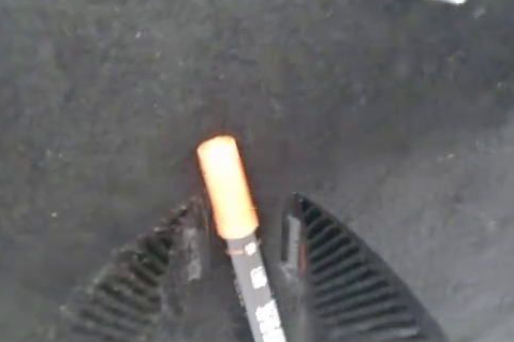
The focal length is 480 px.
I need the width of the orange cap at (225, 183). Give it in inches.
0.4
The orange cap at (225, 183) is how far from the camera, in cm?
12.5
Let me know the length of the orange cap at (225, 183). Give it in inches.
1.1
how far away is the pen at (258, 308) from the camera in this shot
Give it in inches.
5.3
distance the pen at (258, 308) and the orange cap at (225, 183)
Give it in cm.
3.8
